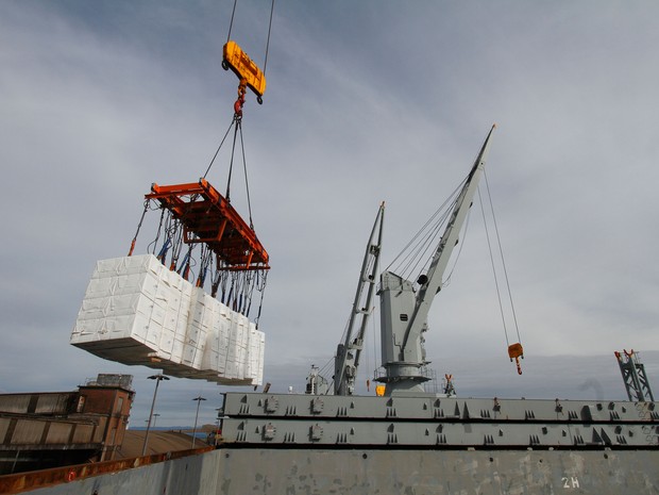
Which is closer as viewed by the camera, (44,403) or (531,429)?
(531,429)

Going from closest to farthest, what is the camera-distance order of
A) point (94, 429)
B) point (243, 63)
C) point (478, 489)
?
point (478, 489) → point (243, 63) → point (94, 429)

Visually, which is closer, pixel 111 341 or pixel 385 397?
pixel 111 341

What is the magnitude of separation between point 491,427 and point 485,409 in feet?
1.70

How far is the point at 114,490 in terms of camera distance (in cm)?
486

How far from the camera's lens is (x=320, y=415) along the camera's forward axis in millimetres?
10977

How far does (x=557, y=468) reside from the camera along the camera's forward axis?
433 inches

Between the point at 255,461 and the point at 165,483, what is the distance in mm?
4264

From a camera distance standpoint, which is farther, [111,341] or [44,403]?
[44,403]

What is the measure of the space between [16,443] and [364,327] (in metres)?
16.4

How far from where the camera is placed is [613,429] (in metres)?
11.9

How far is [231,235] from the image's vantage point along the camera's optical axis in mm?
15656

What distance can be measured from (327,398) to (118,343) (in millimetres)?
6018

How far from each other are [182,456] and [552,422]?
11.1 m

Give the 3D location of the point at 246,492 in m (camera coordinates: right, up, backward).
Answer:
(-2.19, -6.42, -9.68)

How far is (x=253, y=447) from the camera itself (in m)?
10.6

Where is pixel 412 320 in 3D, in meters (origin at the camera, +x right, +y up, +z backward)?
(3.26, -2.87, -14.41)

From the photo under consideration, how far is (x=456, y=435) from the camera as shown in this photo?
11.1 m

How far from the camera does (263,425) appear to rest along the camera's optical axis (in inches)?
420

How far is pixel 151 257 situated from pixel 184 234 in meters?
4.77

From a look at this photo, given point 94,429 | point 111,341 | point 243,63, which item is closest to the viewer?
point 111,341

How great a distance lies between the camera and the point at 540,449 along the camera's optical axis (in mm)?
11414

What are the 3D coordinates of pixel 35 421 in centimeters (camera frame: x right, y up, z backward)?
(-1335, -787, -1675)
